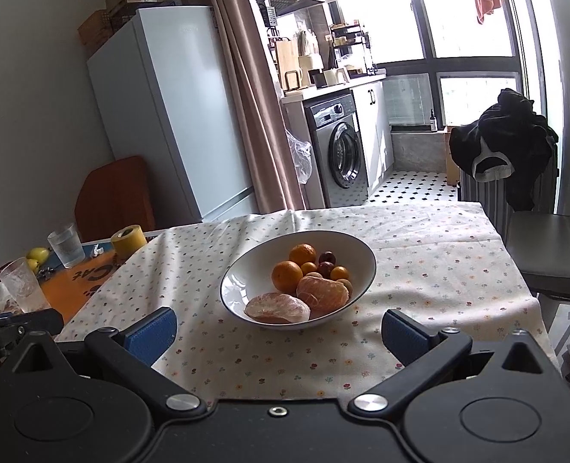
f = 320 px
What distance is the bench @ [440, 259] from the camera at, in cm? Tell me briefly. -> It's 41.6 cm away.
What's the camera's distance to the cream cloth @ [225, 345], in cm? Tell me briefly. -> 37.0 cm.
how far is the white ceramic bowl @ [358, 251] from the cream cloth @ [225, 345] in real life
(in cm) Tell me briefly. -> It comes to 21.8 cm.
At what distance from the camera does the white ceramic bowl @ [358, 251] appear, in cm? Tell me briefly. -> Maybe 43.6 cm.
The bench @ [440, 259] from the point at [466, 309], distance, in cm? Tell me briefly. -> About 10.6 cm apart.
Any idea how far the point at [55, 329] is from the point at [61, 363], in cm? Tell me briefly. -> The distance is about 15.4 cm.
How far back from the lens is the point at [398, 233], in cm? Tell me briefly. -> It's 50.8 cm away.
